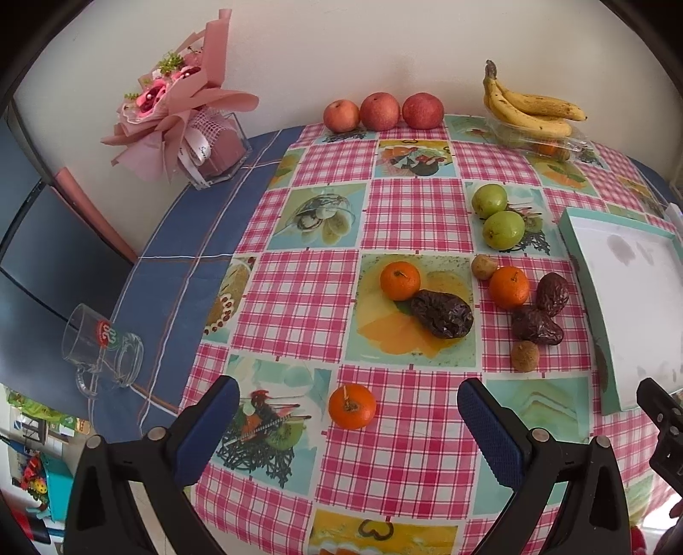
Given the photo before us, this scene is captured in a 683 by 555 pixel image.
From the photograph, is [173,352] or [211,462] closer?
[211,462]

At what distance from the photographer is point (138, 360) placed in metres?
0.27

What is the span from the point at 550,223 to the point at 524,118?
0.18 metres

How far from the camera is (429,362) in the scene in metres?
0.21

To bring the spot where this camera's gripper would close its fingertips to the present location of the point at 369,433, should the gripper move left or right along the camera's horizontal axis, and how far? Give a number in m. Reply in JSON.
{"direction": "right", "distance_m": 0.019}

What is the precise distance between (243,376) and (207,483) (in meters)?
0.12

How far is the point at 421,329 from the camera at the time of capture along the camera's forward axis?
0.729ft

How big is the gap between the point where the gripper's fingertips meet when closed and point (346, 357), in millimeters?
96

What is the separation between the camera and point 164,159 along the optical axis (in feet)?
1.07

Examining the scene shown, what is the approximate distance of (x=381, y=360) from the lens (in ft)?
0.71

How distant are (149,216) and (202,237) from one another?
33.32 inches

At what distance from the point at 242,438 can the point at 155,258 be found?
368mm

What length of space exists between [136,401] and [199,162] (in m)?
0.37

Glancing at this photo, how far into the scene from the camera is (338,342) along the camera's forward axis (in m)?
0.23

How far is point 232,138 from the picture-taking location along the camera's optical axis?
1.361ft

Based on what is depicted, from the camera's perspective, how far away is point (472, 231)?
0.26m

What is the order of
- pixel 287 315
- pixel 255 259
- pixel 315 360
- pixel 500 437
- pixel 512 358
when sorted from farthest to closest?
pixel 255 259 → pixel 287 315 → pixel 315 360 → pixel 512 358 → pixel 500 437

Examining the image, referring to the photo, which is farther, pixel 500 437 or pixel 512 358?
pixel 512 358

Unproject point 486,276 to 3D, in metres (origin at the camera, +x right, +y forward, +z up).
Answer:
(0.131, 0.219, 0.022)

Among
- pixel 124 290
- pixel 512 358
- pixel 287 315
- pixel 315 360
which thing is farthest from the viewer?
pixel 124 290

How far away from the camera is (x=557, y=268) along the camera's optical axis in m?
0.21

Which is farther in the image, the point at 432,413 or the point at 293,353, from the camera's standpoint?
the point at 293,353

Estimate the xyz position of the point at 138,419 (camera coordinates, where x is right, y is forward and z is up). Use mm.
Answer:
(-267, 231, -153)

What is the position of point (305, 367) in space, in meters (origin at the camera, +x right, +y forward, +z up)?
(-0.036, 0.229, -0.060)

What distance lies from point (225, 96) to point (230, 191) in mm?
179

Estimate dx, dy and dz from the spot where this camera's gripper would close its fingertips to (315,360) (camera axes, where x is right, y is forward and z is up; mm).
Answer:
(-27, 99, -19)

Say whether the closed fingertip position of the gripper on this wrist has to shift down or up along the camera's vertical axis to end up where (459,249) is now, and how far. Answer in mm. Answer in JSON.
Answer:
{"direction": "up", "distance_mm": 88}
